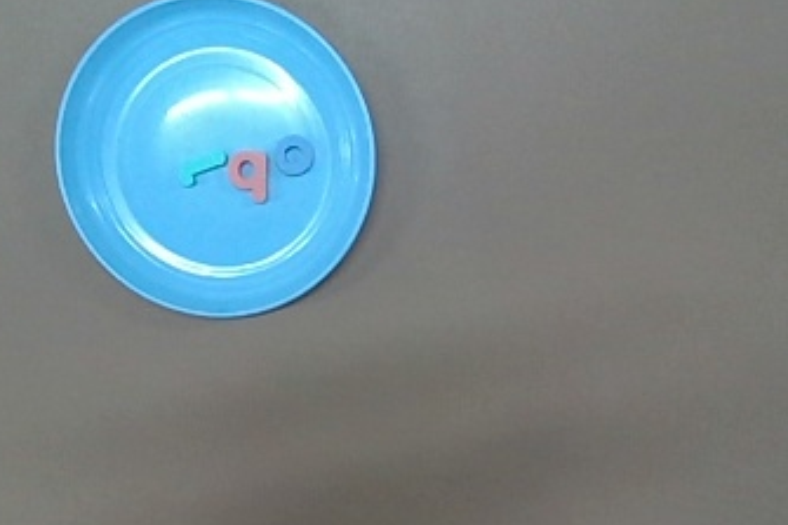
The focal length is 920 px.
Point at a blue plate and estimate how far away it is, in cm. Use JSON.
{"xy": [215, 137], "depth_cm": 58.1}
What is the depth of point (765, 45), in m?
0.587
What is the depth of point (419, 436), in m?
0.637
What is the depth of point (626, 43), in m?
0.583
